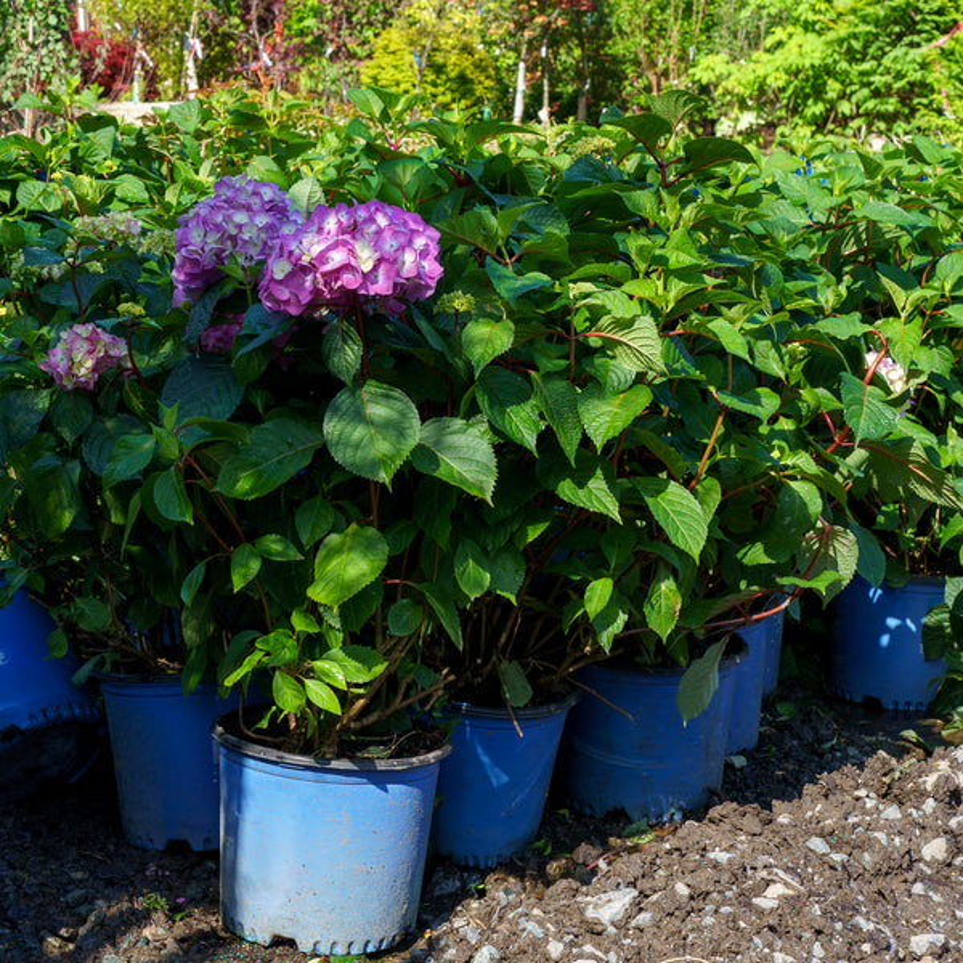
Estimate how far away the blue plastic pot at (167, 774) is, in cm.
223.0
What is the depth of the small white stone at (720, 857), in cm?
223.5
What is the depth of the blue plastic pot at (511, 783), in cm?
223.8
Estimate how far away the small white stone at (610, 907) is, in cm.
207.0
